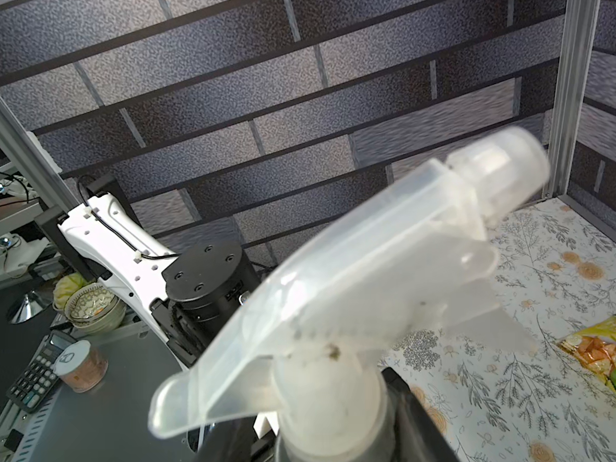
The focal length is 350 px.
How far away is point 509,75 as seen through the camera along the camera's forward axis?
0.669m

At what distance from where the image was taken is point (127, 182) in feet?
2.269

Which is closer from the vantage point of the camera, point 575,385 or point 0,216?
point 575,385

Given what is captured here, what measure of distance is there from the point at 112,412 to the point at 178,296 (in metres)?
0.624

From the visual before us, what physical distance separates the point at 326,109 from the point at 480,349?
1.573 ft

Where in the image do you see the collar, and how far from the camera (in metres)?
(328,407), 0.078 metres

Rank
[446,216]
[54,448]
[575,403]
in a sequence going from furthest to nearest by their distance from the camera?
[54,448]
[575,403]
[446,216]

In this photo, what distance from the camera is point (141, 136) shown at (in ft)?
2.116

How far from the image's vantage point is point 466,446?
0.498 m

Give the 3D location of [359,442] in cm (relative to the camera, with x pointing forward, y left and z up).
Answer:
(7.9, -1.2, -4.3)

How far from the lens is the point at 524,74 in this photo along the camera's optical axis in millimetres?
671

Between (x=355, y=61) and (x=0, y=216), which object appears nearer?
(x=355, y=61)

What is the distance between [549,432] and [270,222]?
58.3 cm

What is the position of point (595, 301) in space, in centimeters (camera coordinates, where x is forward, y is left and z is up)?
(58.9, -49.4, -11.2)

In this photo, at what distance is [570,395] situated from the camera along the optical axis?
503 millimetres

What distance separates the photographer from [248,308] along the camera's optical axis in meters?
0.081

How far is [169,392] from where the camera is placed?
0.281ft

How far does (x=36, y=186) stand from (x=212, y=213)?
12.26 inches
